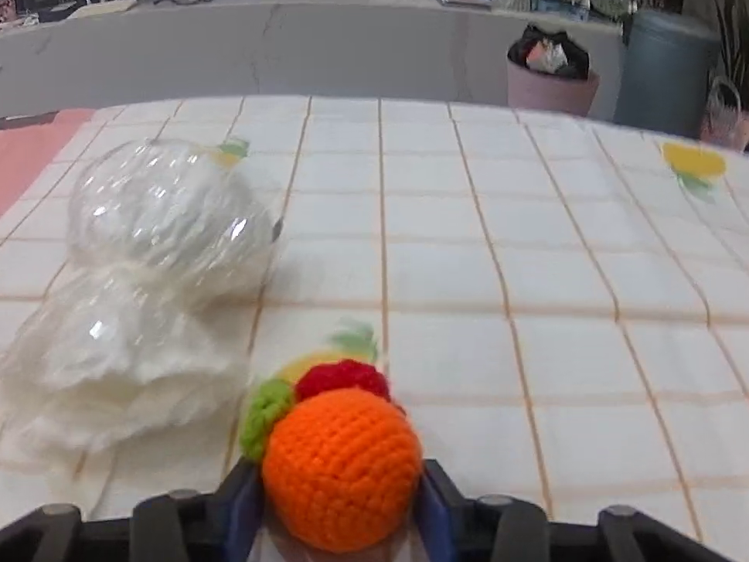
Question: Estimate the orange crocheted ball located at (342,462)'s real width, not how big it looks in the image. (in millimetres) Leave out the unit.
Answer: 34

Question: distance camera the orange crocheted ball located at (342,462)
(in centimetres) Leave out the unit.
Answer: 11.9

